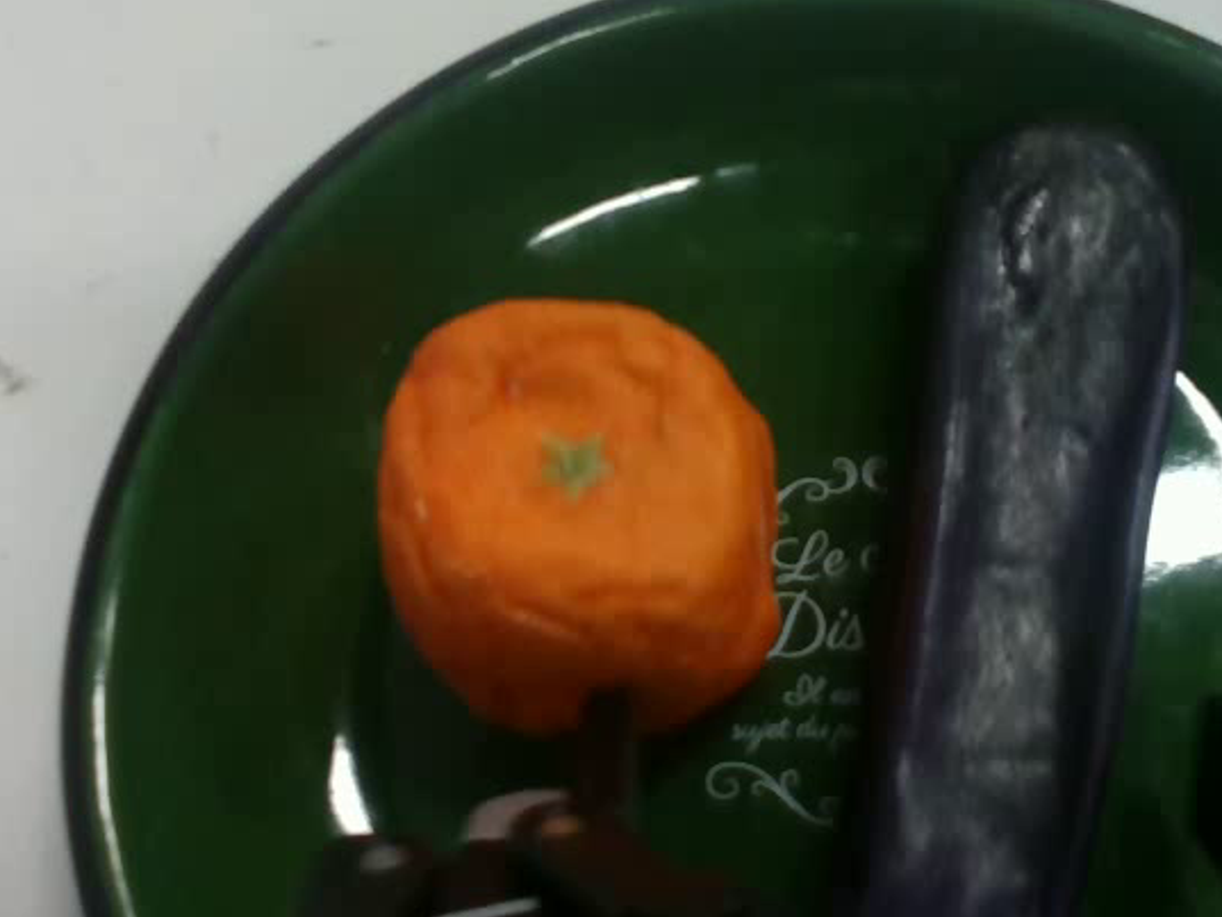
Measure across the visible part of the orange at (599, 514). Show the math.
Real size ≈ 5.7 cm
Edges: (378, 519), (776, 511)
Size in the image = sqrt((776 - 378)^2 + (519 - 511)^2) = 398 px
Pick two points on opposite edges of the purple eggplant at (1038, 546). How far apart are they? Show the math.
Real size ≈ 3.2 cm
Edges: (911, 526), (1140, 563)
Size in the image = sqrt((1140 - 911)^2 + (563 - 526)^2) = 232 px
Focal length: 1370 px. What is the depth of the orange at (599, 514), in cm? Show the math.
Distance from the camera = focal length * real size / size in the image = 1370 * 5.7 / 398 = 19.6 cm
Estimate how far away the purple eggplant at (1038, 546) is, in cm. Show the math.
Distance from the camera = focal length * real size / size in the image = 1370 * 3.2 / 232 = 18.9 cm
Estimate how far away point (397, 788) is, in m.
0.21
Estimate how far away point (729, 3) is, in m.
0.23
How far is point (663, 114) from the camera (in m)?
0.24
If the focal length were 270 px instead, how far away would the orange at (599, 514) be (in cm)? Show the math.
Distance from the camera = focal length * real size / size in the image = 270 * 5.7 / 398 = 3.9 cm
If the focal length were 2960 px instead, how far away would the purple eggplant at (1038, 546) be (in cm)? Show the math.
Distance from the camera = focal length * real size / size in the image = 2960 * 3.2 / 232 = 40.8 cm
